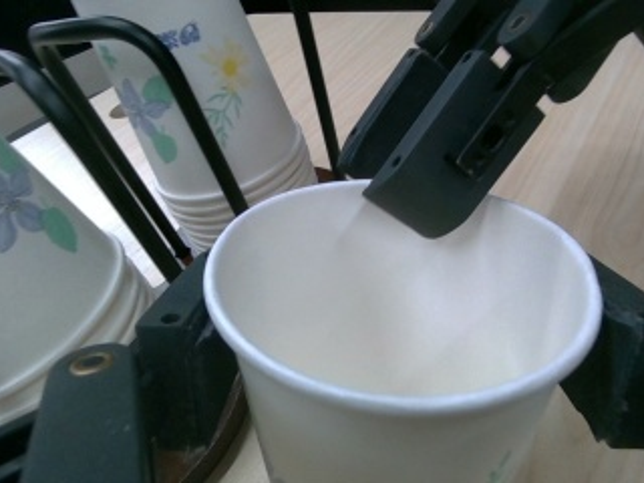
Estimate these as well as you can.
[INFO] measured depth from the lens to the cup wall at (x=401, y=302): 10.4 cm
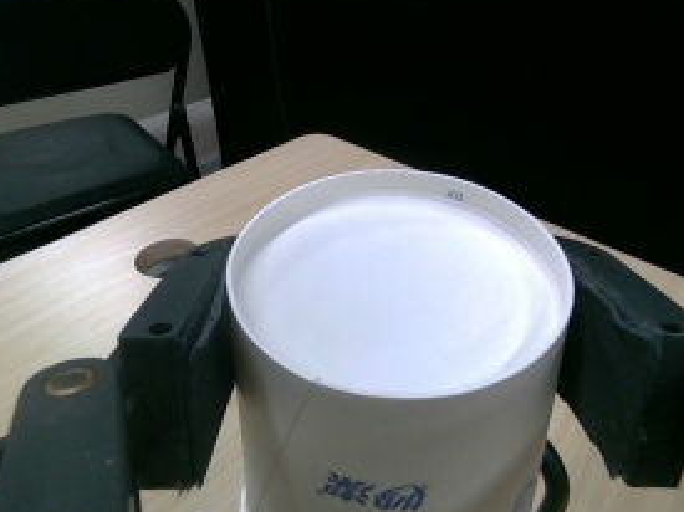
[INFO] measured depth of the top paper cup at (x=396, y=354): 7.8 cm
